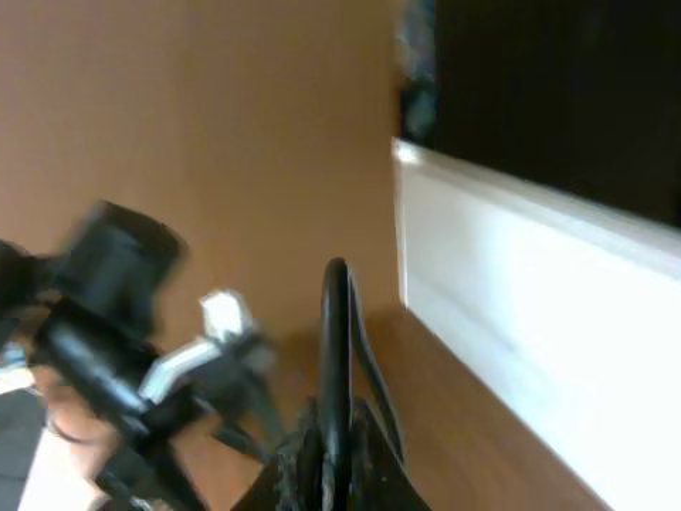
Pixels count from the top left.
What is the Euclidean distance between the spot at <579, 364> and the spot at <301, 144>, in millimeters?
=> approx. 632 mm
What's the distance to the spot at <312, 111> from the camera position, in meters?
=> approx. 0.918 m
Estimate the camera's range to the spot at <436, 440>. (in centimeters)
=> approx. 77.6 cm
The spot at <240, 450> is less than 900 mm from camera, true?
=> yes
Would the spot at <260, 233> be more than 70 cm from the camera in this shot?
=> yes
